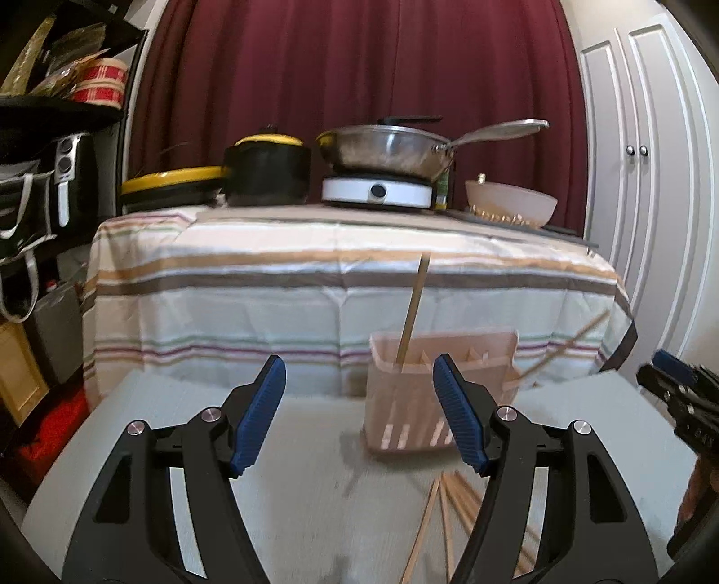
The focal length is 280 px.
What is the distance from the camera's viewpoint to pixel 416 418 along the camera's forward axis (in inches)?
10.35

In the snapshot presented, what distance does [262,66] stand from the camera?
71.2cm

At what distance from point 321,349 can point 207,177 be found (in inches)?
19.54

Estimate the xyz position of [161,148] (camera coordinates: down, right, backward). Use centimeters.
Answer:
(-53.4, -74.7, -73.9)

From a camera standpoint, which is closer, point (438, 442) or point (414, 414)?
point (414, 414)

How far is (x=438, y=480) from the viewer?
255mm

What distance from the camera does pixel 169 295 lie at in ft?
1.414

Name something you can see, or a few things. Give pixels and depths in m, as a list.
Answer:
- grey table (187, 397): 0.342 m
- steel wok (387, 151): 0.481 m
- pink bowl (510, 202): 0.490 m
- pale pink slotted utensil basket (414, 395): 0.249 m
- striped cloth (342, 279): 0.433 m

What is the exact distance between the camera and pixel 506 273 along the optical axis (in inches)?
17.10

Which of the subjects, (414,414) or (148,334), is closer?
(414,414)

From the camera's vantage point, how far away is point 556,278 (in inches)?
17.38

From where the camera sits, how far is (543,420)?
330 mm

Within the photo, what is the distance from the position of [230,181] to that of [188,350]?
0.383 m

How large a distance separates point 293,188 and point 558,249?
60.4 cm

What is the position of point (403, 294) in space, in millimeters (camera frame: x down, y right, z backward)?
(5, 70, -443)

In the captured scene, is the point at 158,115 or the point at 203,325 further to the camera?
the point at 158,115

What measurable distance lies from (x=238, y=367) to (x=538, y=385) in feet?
2.131

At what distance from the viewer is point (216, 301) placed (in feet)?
1.459
